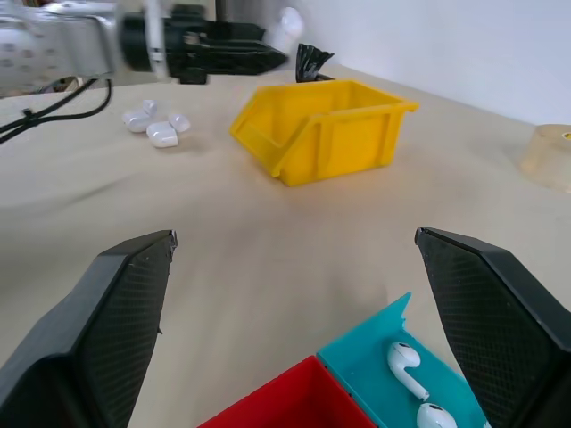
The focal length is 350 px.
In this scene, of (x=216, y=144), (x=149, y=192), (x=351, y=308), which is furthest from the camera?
(x=216, y=144)

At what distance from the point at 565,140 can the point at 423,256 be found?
427 millimetres

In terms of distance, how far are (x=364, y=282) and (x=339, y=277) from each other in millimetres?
19

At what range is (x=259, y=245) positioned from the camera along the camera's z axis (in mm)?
291

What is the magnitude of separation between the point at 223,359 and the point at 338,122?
0.819 ft

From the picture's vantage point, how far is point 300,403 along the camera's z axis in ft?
0.568

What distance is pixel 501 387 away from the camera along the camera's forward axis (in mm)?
66

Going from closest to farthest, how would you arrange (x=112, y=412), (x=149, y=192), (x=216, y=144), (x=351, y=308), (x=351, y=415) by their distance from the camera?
1. (x=112, y=412)
2. (x=351, y=415)
3. (x=351, y=308)
4. (x=149, y=192)
5. (x=216, y=144)

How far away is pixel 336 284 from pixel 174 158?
26.4cm

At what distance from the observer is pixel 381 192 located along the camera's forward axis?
377mm

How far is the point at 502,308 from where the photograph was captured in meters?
0.065

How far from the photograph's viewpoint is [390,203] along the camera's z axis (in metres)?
0.355

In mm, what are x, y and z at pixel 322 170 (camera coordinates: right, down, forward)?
(46, -46, 377)

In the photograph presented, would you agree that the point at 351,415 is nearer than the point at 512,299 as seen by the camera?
No

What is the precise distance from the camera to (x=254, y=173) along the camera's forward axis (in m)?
0.397

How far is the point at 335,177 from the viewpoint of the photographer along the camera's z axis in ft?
1.307

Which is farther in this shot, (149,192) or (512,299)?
(149,192)

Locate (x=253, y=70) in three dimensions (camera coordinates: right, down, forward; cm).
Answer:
(-2.2, -12.0, 29.5)

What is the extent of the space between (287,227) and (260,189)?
2.84 inches

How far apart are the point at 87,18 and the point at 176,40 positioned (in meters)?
0.066

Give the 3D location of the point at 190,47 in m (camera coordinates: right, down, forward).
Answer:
(-0.072, -0.133, 0.279)

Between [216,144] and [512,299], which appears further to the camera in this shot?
[216,144]

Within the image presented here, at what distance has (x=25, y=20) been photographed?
0.252 m
